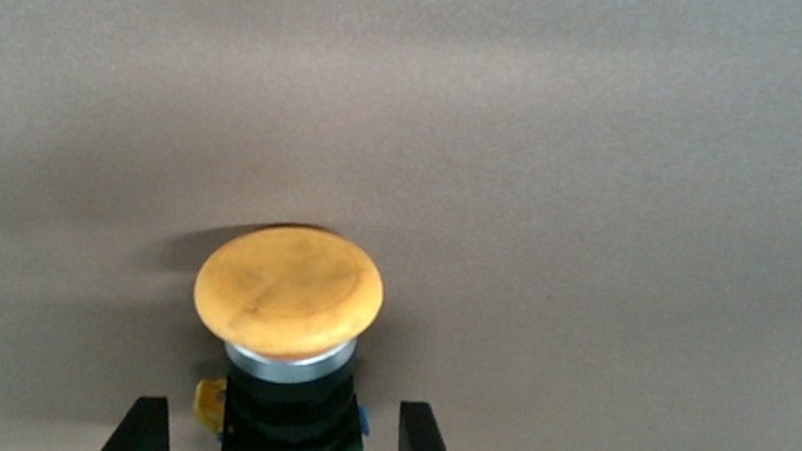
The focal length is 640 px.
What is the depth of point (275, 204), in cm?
14.4
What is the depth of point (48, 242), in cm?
14.4
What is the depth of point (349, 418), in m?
0.148
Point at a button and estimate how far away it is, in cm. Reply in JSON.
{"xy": [290, 356], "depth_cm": 13.0}
